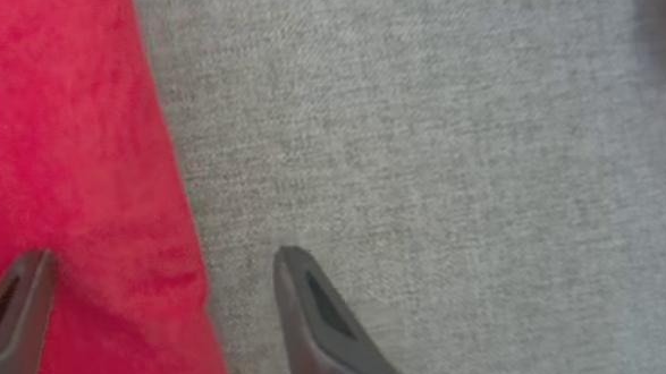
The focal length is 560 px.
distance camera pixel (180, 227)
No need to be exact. 4 in
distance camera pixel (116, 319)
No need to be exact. 4 in
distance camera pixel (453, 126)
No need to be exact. 4 in
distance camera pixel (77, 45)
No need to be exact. 3 in
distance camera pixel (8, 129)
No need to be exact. 3 in
